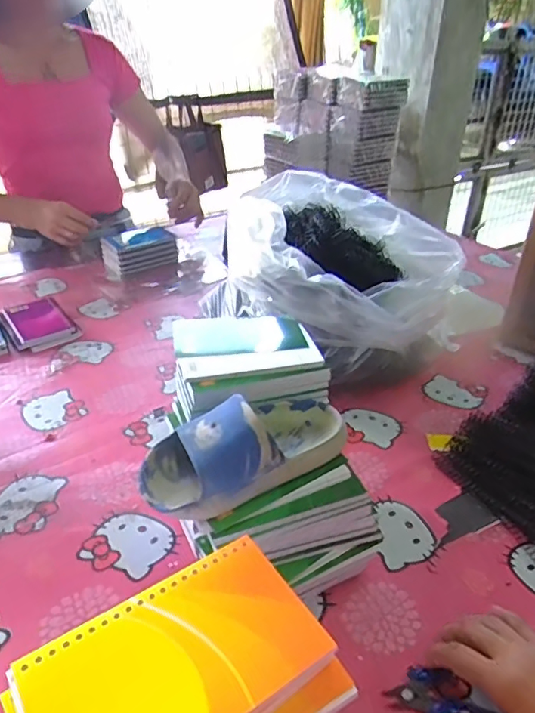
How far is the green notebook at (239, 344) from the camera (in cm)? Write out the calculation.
Opposite edges: (174, 353), (316, 346)
True size ≈ 14.2 cm
Size in pixels = √((316 - 174)² + (353 - 346)²) = 142 px
Focal length ≈ 530 px
Depth = focal length × true size / size in pixels = 530 × 14.2 / 142 = 53.0 cm
